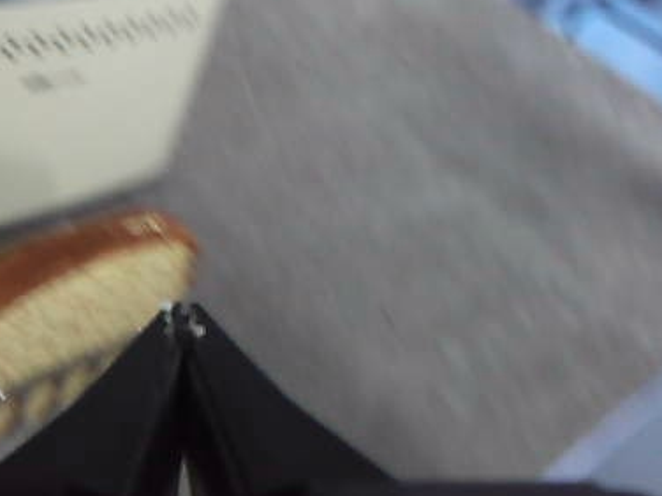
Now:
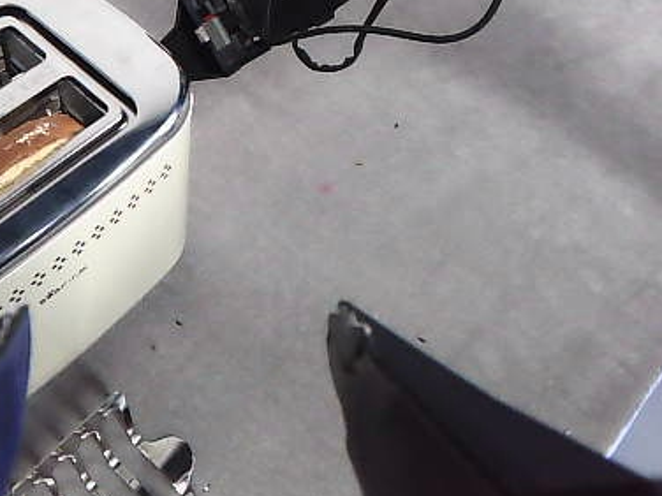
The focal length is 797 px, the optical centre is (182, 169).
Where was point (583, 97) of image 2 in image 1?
[575, 185]
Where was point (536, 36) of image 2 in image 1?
[535, 128]
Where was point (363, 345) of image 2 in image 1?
on the gripper
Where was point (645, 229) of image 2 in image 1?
[625, 301]
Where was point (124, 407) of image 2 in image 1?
hidden
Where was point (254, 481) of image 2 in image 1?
hidden
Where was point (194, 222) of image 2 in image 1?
[177, 165]
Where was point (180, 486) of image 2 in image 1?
hidden
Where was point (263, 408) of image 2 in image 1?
hidden
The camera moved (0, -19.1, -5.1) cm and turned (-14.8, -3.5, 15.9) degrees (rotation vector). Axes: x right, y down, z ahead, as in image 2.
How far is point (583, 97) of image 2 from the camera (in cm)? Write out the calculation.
Same point in image 1: (575, 185)
Lens distortion: small
Corrected for the turn = (575, 185) rotated by (14.8, 3.5, -15.9) degrees = (616, -152)
Parallax in y = -152 - 97 = -249 px
Pixels from centre = -152 - 169 = -321 px
Depth = (focal length · move down - pixels from centre · move ahead) / parallax = (797 · (-19.1) - (-321) · (-5.1)) / (-249) = (-15222.7 - 1637.1) / (-249) = -16859.8 / (-249) = 67.7 cm
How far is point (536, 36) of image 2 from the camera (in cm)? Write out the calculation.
Same point in image 1: (535, 128)
Lens distortion: small
Corrected for the turn = (535, 128) rotated by (14.8, 3.5, -15.9) degrees = (563, -203)
Parallax in y = -203 - 36 = -239 px
Pixels from centre = -203 - 169 = -372 px
Depth = (focal length · move down - pixels from centre · move ahead) / parallax = (797 · (-19.1) - (-372) · (-5.1)) / (-239) = (-15222.7 - 1897.2) / (-239) = -17119.9 / (-239) = 71.6 cm
